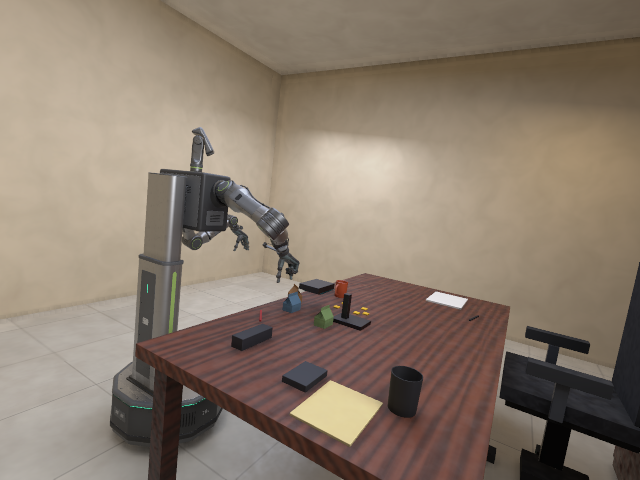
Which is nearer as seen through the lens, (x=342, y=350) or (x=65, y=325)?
(x=342, y=350)

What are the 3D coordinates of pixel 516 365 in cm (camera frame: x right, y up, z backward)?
(108.3, -69.2, -185.7)

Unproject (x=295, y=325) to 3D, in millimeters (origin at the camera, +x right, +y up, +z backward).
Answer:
(-111, -386, -1519)

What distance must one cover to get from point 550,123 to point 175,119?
4.142 meters

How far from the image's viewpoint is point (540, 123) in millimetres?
3612

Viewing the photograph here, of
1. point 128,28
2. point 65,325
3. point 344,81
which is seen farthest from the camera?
point 344,81

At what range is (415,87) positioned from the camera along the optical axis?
4.276 m

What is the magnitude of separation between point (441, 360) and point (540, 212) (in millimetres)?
3089

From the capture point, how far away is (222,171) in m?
4.641

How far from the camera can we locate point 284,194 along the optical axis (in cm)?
540.8

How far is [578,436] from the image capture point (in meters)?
2.197

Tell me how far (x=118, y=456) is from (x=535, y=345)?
3.952 m

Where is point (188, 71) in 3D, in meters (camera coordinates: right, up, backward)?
(-1.547, 1.983, -3.964)

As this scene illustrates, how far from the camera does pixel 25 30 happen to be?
269.8 cm

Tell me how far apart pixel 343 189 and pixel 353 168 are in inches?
12.89

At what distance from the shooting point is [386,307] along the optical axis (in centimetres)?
196.1

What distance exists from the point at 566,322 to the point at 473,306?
7.009 ft

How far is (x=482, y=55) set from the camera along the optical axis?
3872mm

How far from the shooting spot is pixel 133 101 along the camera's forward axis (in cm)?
349.1

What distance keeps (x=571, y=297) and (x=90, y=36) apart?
5357 mm

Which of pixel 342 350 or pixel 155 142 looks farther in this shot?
pixel 155 142

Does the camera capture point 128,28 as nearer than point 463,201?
Yes

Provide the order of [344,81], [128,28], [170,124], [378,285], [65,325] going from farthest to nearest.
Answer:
[344,81] → [170,124] → [128,28] → [65,325] → [378,285]
